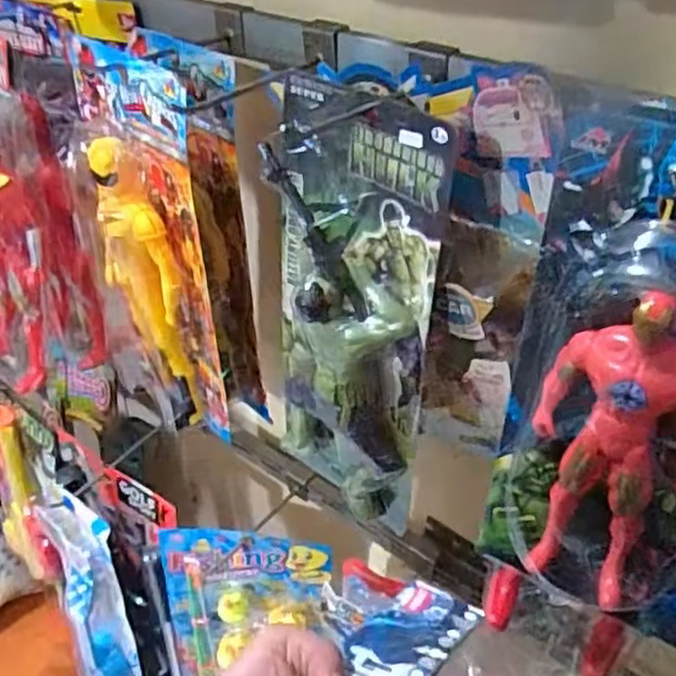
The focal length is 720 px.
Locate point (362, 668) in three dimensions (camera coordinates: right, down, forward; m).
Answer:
(0.013, 0.167, 0.361)

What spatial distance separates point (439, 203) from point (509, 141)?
2.34 inches

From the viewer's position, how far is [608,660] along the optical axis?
57.4cm

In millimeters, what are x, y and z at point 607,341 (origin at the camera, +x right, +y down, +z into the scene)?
(146, 2, 383)

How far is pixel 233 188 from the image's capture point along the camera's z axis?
59.7 centimetres

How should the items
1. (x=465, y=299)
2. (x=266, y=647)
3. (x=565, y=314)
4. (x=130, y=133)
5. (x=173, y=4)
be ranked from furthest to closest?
(x=173, y=4)
(x=130, y=133)
(x=465, y=299)
(x=565, y=314)
(x=266, y=647)

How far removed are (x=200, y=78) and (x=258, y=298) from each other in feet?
1.160

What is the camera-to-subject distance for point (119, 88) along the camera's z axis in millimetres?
574

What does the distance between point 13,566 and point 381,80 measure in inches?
49.12

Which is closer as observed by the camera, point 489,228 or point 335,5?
point 489,228

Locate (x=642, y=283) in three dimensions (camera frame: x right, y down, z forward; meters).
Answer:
(0.157, -0.028, 0.363)

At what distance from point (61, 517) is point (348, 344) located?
0.497 metres

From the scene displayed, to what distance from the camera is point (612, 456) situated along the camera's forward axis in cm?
40.4

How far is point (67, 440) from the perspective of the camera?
0.905m

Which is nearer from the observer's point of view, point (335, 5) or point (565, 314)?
point (565, 314)

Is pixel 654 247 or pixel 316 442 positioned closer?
pixel 654 247

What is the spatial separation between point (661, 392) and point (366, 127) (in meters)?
0.253

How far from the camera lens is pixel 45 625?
54.27 inches

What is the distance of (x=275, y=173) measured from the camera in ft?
1.647

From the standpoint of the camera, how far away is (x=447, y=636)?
0.375 m

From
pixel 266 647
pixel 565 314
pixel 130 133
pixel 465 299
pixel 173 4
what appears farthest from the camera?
pixel 173 4

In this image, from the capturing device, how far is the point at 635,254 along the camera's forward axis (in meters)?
0.369

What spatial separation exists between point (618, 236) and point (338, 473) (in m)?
0.398
